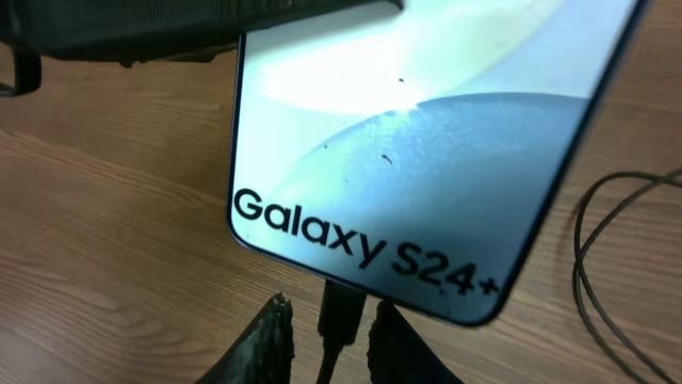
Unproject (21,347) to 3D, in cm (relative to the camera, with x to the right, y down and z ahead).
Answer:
(-39.4, 19.5, 42.8)

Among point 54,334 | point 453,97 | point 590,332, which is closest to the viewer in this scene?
point 453,97

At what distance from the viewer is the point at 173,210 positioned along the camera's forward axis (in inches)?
17.36

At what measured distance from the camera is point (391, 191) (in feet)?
0.23

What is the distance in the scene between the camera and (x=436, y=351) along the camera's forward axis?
12.96 inches

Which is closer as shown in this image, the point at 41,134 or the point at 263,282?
the point at 263,282

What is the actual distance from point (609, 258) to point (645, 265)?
29mm

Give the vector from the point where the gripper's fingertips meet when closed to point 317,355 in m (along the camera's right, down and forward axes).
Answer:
(-0.021, 0.133, 0.255)

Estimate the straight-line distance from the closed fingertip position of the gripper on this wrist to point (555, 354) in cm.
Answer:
31.1

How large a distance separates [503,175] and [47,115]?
0.71 metres

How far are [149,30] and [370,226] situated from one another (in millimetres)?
59

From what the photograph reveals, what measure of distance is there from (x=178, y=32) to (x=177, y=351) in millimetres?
408

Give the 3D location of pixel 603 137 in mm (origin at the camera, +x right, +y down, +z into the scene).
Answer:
(277, -56, 357)

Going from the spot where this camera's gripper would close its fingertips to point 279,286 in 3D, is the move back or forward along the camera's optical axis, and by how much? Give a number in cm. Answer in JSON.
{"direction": "forward", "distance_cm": 28.6}

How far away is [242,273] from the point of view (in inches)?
15.57

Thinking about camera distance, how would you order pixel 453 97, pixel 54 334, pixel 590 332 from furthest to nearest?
pixel 54 334 → pixel 590 332 → pixel 453 97

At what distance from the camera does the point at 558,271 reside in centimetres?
32.8

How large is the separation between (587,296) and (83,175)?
621mm

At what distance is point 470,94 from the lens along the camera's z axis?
0.198 ft

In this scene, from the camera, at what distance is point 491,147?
6.2cm

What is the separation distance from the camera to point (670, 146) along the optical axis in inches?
13.40

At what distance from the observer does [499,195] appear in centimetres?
6.5

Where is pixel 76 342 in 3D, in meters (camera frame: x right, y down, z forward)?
(-0.316, 0.184, 0.414)

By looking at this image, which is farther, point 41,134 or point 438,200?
point 41,134

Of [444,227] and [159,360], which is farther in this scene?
[159,360]

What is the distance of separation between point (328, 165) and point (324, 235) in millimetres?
16

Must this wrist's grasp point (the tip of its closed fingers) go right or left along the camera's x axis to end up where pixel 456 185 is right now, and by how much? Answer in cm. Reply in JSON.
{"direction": "right", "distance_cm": 2.3}
